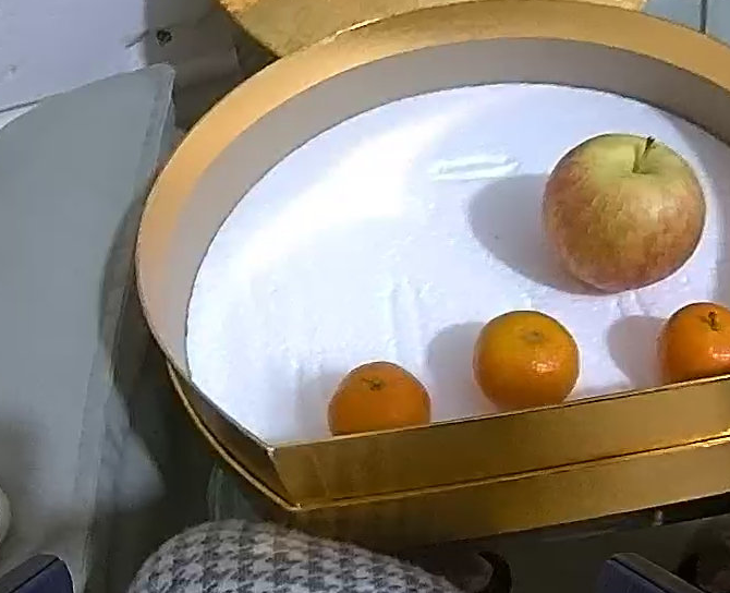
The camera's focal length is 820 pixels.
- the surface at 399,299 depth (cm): 41.4
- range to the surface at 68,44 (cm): 65.5
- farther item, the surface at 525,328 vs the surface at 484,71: surface at 484,71
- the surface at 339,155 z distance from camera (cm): 50.4
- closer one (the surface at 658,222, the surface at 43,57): surface at 658,222
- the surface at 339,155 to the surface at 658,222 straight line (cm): 21.9
